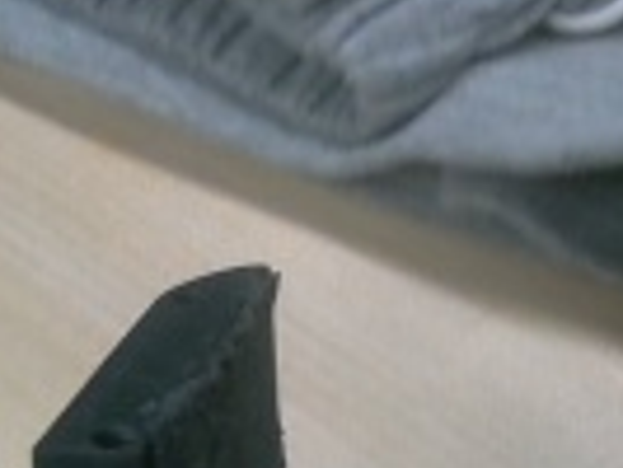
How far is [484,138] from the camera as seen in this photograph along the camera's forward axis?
12.5 cm

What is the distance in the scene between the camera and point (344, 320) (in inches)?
5.59

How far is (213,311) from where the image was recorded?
0.296ft

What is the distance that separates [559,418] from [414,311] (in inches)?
1.00

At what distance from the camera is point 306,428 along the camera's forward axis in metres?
0.136

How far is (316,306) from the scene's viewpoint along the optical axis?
0.144 m

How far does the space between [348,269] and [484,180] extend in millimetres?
26

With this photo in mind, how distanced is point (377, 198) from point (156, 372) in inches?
2.90

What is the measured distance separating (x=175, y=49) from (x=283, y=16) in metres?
0.026

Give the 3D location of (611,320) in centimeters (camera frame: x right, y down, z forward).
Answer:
(4.0, 1.1, 13.0)

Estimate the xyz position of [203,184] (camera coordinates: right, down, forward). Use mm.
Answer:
(-16, -7, 161)

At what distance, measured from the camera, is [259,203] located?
156 mm

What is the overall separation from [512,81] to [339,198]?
0.033m

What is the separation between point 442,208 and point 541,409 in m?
0.032

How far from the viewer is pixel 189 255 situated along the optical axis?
156mm

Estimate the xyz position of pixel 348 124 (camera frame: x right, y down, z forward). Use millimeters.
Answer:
(6, -15, 142)

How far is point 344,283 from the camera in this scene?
0.145 meters

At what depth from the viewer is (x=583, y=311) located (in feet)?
0.432
